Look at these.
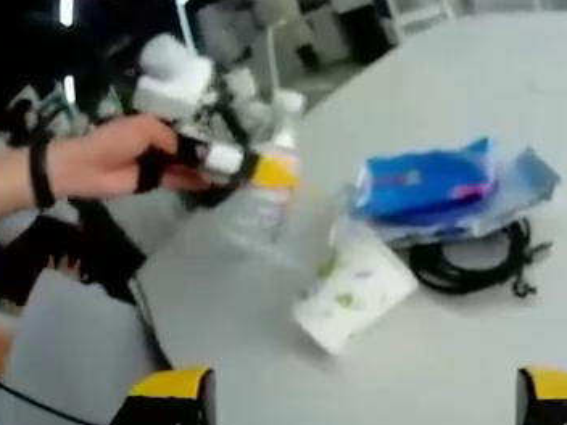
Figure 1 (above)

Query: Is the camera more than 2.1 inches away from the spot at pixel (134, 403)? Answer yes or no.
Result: yes
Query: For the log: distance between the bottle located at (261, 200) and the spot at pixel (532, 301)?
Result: about 15.2 inches
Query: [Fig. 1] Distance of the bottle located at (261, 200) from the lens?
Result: about 19.8 inches
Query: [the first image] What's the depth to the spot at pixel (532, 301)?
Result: about 7.4 inches
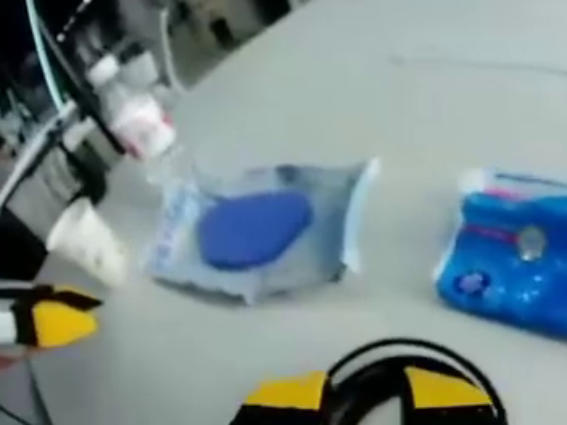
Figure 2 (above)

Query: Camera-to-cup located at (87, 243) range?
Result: about 11.7 inches
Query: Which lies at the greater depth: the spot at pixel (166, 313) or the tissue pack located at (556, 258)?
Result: the spot at pixel (166, 313)
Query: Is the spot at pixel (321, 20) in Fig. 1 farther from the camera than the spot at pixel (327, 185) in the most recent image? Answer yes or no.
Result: yes
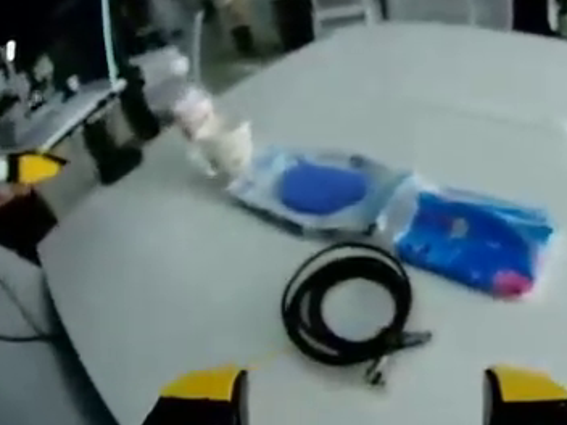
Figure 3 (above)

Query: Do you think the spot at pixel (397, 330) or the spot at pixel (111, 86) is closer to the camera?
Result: the spot at pixel (397, 330)
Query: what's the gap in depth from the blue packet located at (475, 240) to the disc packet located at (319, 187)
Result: about 4.6 inches
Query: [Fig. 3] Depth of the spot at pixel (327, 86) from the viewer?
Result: about 25.4 inches
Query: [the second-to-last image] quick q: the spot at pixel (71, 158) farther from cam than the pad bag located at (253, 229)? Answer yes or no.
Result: yes
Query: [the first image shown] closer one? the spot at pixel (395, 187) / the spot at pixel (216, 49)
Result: the spot at pixel (395, 187)
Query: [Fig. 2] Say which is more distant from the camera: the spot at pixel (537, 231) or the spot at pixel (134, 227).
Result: the spot at pixel (134, 227)
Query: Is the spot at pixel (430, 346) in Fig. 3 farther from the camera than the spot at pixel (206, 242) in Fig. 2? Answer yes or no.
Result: no
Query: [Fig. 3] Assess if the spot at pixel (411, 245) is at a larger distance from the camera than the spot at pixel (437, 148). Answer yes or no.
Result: no
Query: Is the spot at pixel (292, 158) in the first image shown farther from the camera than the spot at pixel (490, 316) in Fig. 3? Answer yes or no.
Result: yes
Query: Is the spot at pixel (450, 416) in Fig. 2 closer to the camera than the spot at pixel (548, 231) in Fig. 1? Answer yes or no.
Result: yes
